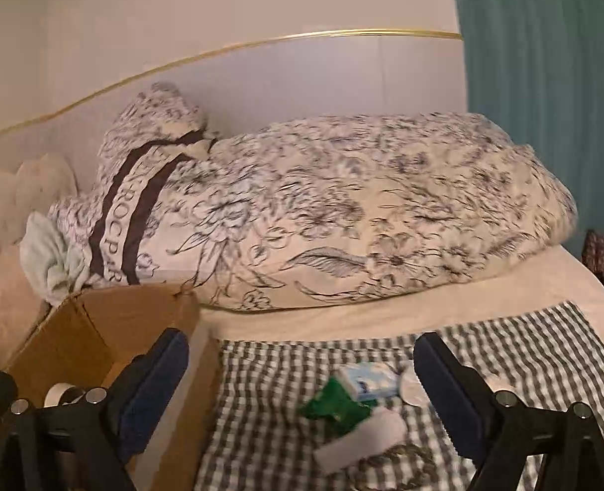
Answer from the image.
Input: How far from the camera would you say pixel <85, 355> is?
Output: 36 centimetres.
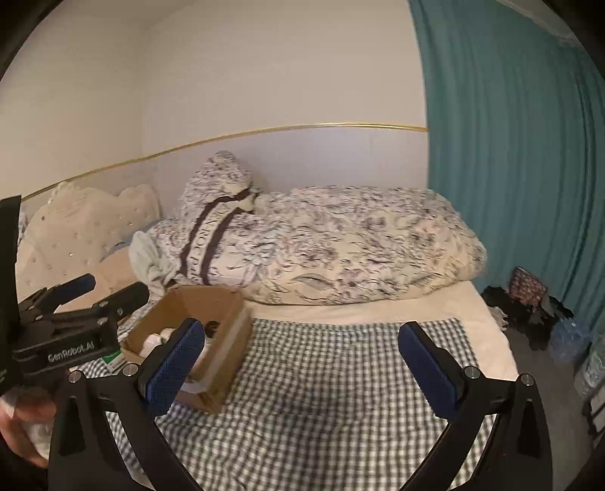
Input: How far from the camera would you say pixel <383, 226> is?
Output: 81 centimetres.
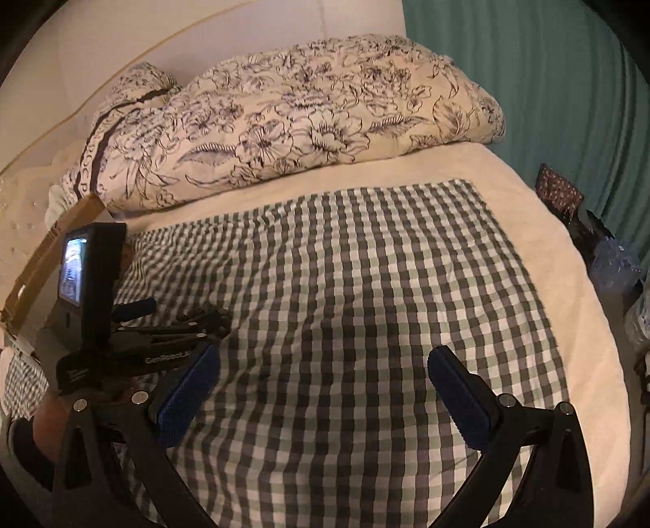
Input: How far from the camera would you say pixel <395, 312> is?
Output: 22 centimetres.
